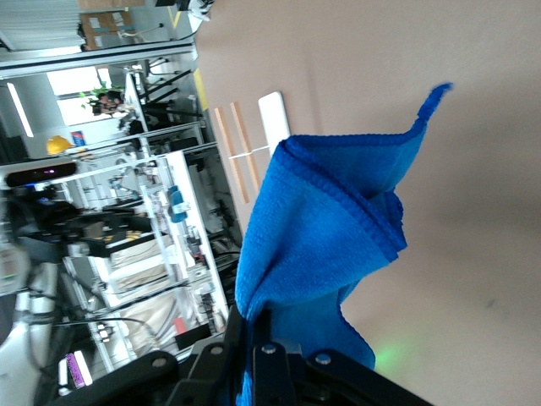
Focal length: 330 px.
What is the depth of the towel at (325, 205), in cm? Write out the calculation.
Real span ≈ 6.0 cm
Endpoints: (261, 187), (402, 227)
Span in the image = sqrt((402 - 261)^2 + (227 - 187)^2) = 147 px
Depth = focal length * real span / span in the image = 330 * 6.0 / 147 = 13.5 cm
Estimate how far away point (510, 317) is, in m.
0.413
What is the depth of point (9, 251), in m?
0.452
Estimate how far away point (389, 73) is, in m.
0.469
